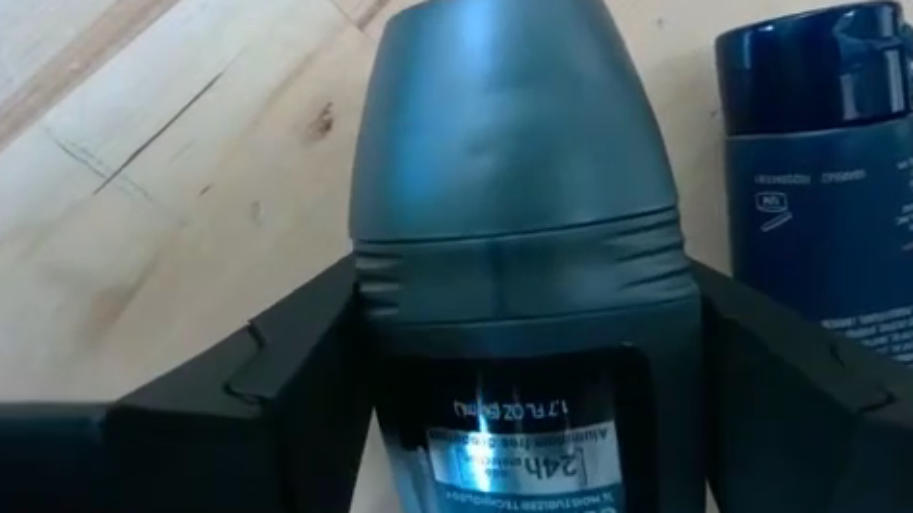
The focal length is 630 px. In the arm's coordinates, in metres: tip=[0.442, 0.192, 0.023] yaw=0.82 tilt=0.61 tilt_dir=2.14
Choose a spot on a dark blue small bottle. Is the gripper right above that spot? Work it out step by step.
Dark blue small bottle: pixel (827, 186)
Going straight down, the gripper lands at: (521, 289)
Gap right in the picture ≈ 0.040 m
Gap up in the picture ≈ 0.014 m
Picture right, in the arm's axes = (cos(yaw), sin(yaw)) = (cos(0.82), sin(0.82)) = (0.682, 0.731)
Picture up, in the arm's axes = (-sin(yaw), cos(yaw)) = (-0.731, 0.682)
Move = gap right × picture right + gap up × picture up = 0.040 × (0.682, 0.731) + 0.014 × (-0.731, 0.682) = (0.017, 0.039) m
Target = tip + move = (0.442, 0.192) + (0.017, 0.039) = (0.459, 0.231) m
Distance to move = √(0.017² + 0.039²) = 0.043 m
Lined up (within 0.02 m)? 0.043 ≥ 0.02, so no
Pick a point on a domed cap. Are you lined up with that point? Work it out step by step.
Domed cap: pixel (511, 118)
Going straight down, the gripper lands at: (521, 289)
Gap right in the picture ≈ -0.011 m
Gap up in the picture ≈ 0.019 m
Picture right, in the arm's axes = (cos(yaw), sin(yaw)) = (cos(0.82), sin(0.82)) = (0.682, 0.731)
Picture up, in the arm's axes = (-sin(yaw), cos(yaw)) = (-0.731, 0.682)
Move = gap right × picture right + gap up × picture up = -0.011 × (0.682, 0.731) + 0.019 × (-0.731, 0.682) = (-0.021, 0.005) m
Target = tip + move = (0.442, 0.192) + (-0.021, 0.005) = (0.421, 0.197) m
Distance to move = √((-0.021)² + 0.005²) = 0.022 m
Lined up (within 0.02 m)? 0.022 ≥ 0.02, so no
